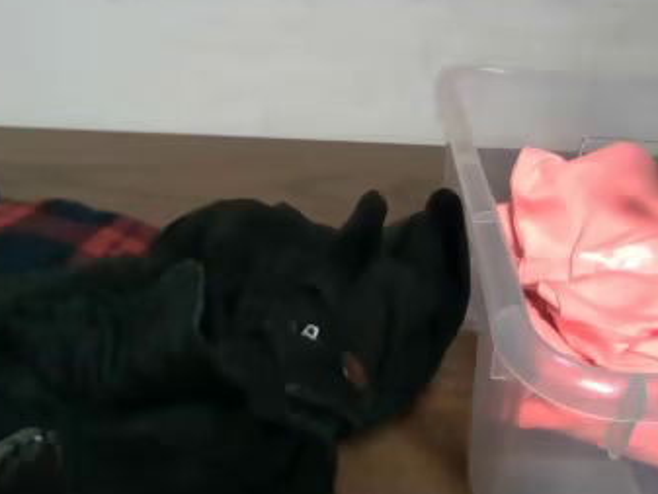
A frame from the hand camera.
Quick one: is the pink garment at (621, 264) leftward of the tool tip? Write 1 for yes and 0 for no.
0
How much distance separates the camera from the pink garment at (621, 264)?
Approximately 35.9 cm
